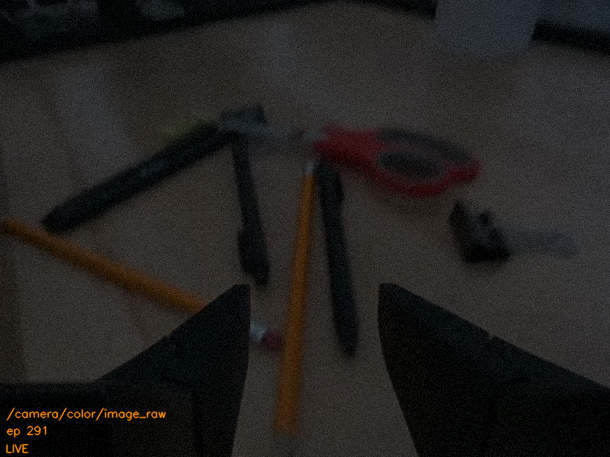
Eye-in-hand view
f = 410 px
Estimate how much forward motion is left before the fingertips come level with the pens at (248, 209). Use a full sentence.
For the fingertips to be even with the pens at (248, 209), the arm must advance 4.7 inches.
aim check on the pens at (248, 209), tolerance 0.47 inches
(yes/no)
No
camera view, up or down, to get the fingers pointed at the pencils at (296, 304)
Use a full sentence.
Pointing the TCP at the pencils at (296, 304) means moving it in the image down.
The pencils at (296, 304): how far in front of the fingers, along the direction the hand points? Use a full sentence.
The forward offset of the pencils at (296, 304) from the gripper's fingertips along the gripper's pointing direction is 2.3 inches.
